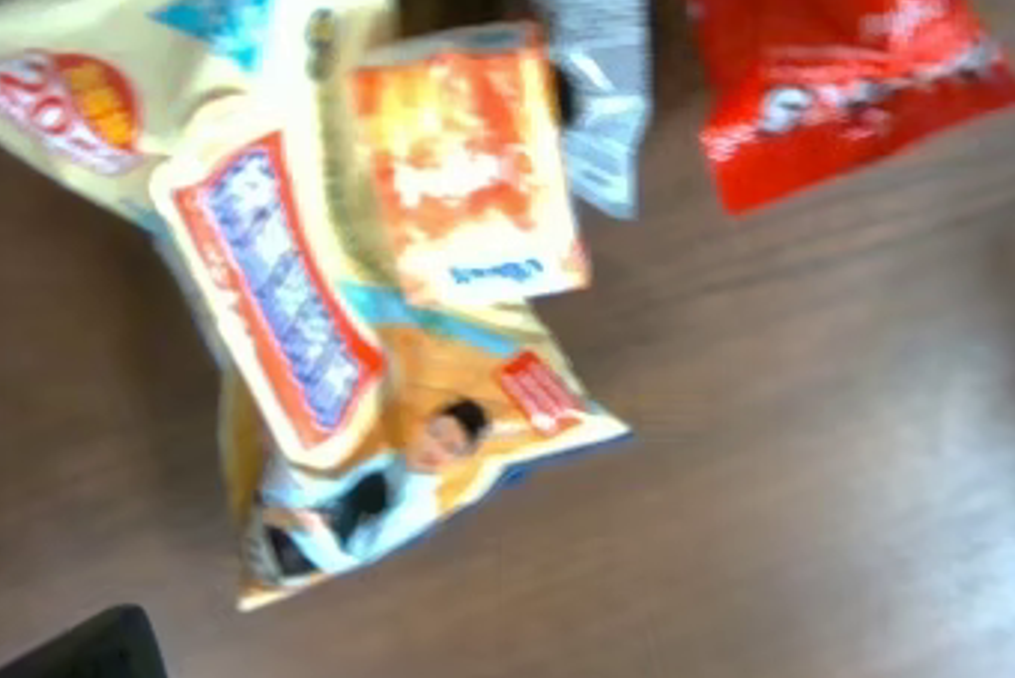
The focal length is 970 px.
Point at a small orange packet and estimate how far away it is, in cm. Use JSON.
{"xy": [455, 103], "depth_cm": 25.5}
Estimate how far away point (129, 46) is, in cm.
22.8
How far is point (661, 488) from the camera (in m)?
0.36
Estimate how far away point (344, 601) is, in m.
0.34
